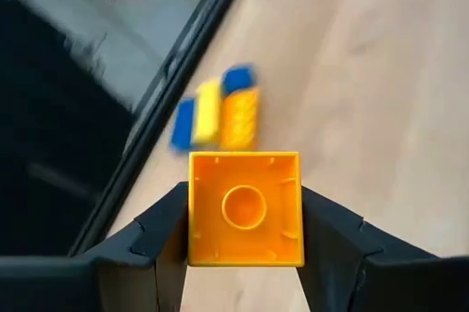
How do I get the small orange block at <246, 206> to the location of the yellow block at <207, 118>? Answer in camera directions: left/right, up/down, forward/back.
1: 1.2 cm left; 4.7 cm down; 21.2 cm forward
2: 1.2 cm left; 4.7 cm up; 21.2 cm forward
2: 1.2 cm left; 4.7 cm up; 21.2 cm forward
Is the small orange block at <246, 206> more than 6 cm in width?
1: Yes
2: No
2: No
